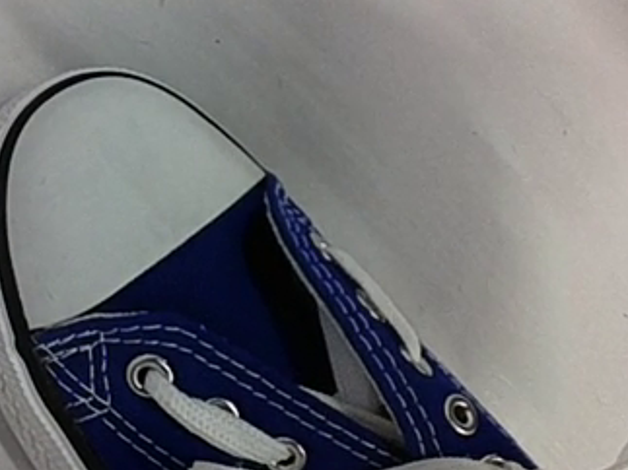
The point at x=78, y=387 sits 12.7 centimeters from the camera.
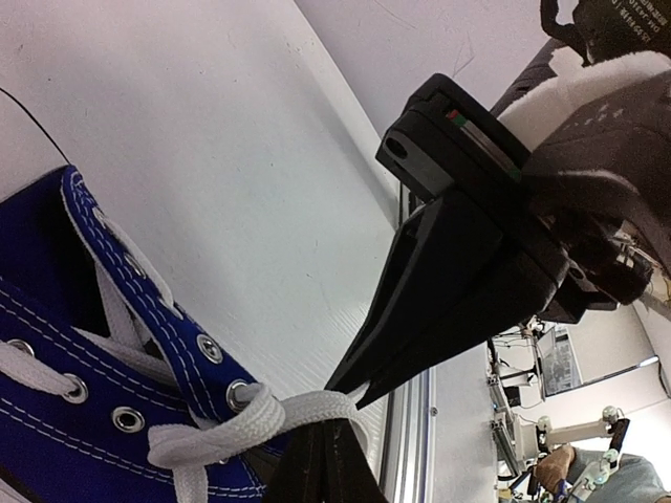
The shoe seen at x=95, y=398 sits 7.5 centimeters from the camera.
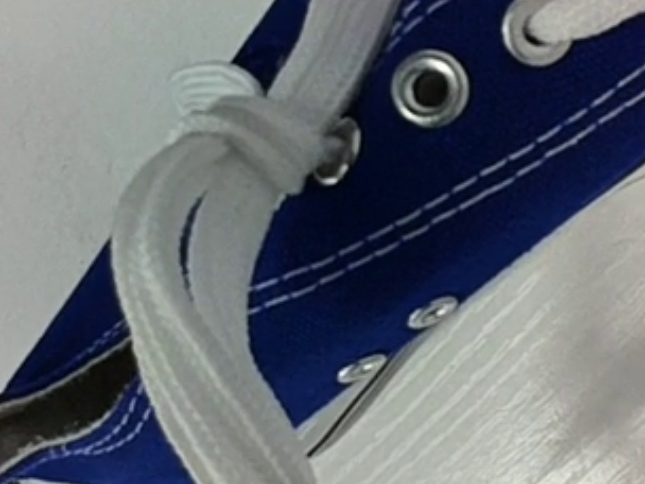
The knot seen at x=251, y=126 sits 9.1 centimeters from the camera.
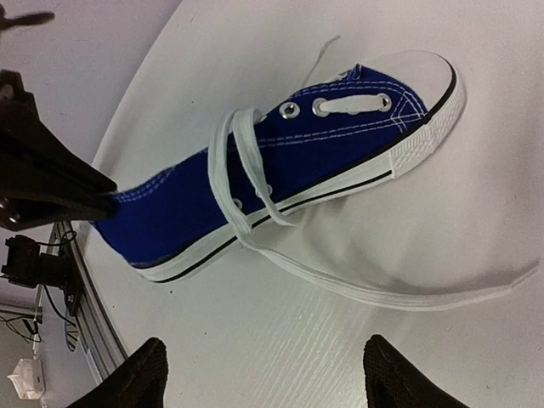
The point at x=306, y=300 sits 19.5 centimeters from the camera.
